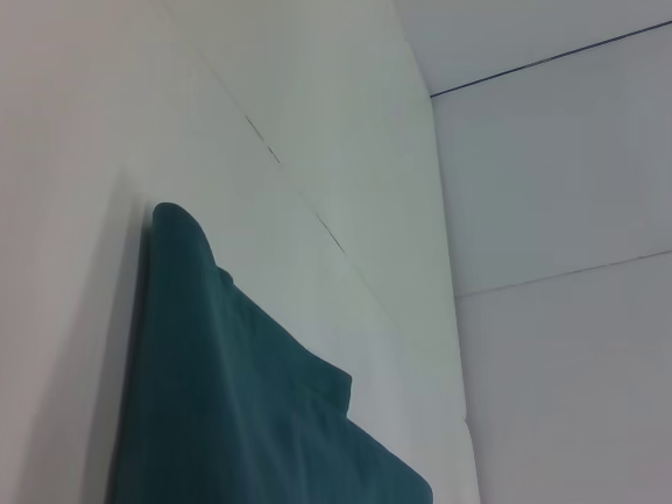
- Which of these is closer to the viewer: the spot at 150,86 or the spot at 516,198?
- The spot at 150,86 is closer to the camera.
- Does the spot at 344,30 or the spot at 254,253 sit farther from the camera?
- The spot at 344,30 sits farther back.
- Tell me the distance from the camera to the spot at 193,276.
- Approximately 28.6 centimeters.
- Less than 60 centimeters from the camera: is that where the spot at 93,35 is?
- yep
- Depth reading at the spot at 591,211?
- About 101.3 centimeters from the camera.
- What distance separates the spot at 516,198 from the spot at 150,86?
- 81.6 centimeters or so.
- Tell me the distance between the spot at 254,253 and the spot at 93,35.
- Roughly 15.0 centimeters in a straight line.
